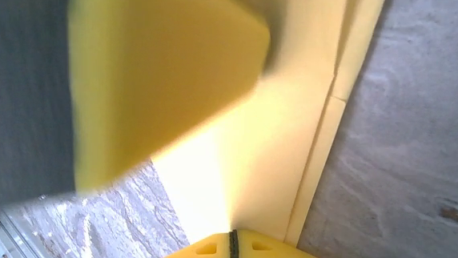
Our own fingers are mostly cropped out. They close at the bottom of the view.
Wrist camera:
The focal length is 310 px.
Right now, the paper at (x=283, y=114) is 0.046 m from the gripper tips.
